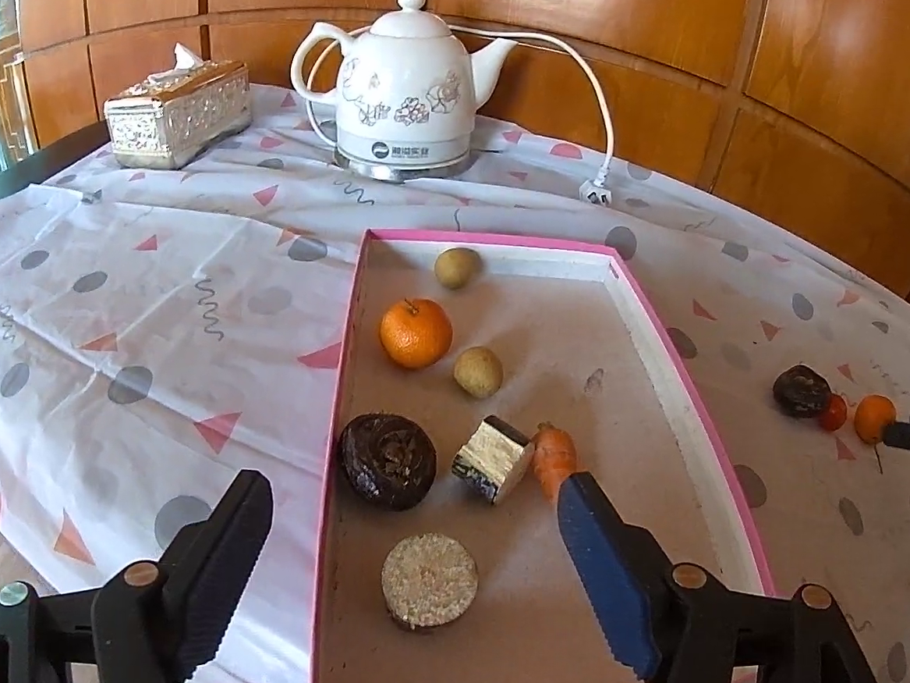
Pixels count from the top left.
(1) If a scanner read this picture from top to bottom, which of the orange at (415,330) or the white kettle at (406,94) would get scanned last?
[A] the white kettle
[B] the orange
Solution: B
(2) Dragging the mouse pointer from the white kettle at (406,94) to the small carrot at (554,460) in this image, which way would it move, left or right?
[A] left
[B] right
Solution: B
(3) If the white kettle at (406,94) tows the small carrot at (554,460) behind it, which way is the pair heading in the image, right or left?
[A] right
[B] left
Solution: B
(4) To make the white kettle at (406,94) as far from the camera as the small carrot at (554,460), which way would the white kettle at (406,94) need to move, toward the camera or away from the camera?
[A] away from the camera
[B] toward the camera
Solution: B
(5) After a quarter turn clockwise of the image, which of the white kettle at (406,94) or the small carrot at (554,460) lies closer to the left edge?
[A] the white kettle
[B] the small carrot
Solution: B
